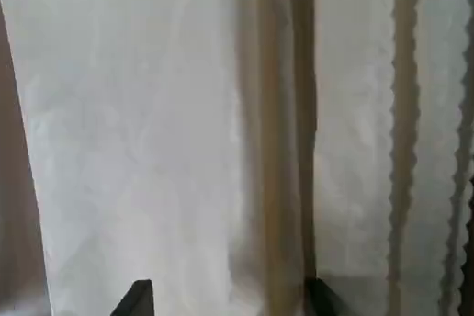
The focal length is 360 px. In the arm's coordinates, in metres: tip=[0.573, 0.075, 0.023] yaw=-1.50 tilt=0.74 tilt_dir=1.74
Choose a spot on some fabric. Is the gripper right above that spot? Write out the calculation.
Fabric: at (148, 125)
Where the gripper would land: (255, 275)
Gap right in the picture ≈ -0.088 m
Gap up in the picture ≈ 0.066 m
Picture right, in the arm's axes = (cos(yaw), sin(yaw)) = (cos(-1.50), sin(-1.50)) = (0.071, -0.997)
Picture up, in the arm's axes = (-sin(yaw), cos(yaw)) = (0.997, 0.071)
Move = gap right × picture right + gap up × picture up = -0.088 × (0.071, -0.997) + 0.066 × (0.997, 0.071) = (0.060, 0.092) m
New position = tip + move = (0.573, 0.075) + (0.060, 0.092) = (0.633, 0.167) m
Distance to move = √(0.060² + 0.092²) = 0.110 m
Lined up (within 0.02 m)? 0.110 ≥ 0.02, so no
